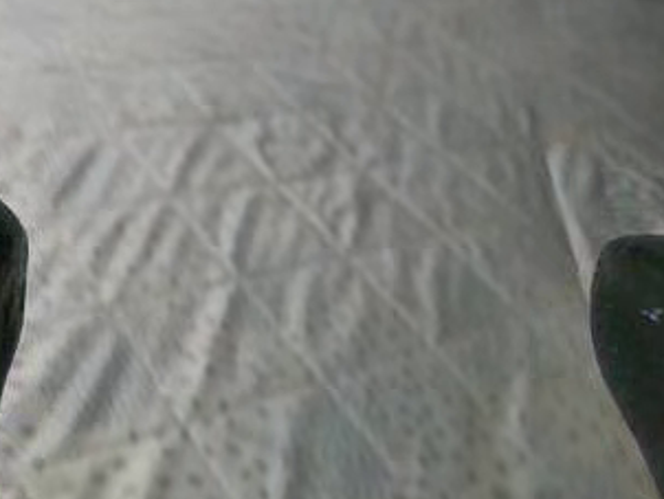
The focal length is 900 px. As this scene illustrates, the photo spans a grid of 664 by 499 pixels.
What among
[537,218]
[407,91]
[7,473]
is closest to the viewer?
[7,473]

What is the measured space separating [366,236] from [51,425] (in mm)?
297

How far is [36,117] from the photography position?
0.696m

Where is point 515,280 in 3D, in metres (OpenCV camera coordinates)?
(0.140, 0.023, 0.703)

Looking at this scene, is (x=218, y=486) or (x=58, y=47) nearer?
(x=218, y=486)

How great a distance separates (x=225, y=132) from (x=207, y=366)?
26.6cm

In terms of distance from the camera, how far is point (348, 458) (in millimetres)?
524

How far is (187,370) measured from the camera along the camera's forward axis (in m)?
0.539

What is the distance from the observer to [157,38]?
848 mm

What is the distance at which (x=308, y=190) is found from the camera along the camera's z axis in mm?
721

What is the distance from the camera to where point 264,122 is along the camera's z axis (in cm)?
78.0

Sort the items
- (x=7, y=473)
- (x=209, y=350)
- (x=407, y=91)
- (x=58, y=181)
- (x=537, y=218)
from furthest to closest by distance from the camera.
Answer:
(x=407, y=91) > (x=537, y=218) > (x=58, y=181) > (x=209, y=350) > (x=7, y=473)

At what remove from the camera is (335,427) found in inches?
21.19

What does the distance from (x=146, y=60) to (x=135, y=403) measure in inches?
16.00

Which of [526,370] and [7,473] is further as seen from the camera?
[526,370]

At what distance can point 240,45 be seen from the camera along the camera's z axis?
884 millimetres

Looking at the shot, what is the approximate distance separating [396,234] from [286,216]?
8.8 centimetres

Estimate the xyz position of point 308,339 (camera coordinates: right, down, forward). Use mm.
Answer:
(-16, 58, 589)

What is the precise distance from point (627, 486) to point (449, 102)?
44.3cm

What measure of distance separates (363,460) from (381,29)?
1.959 ft

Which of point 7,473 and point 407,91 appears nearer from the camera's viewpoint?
point 7,473

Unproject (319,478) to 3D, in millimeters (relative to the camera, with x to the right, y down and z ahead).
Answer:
(-8, 127, 509)

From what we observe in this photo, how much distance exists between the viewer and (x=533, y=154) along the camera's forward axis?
34.04 inches
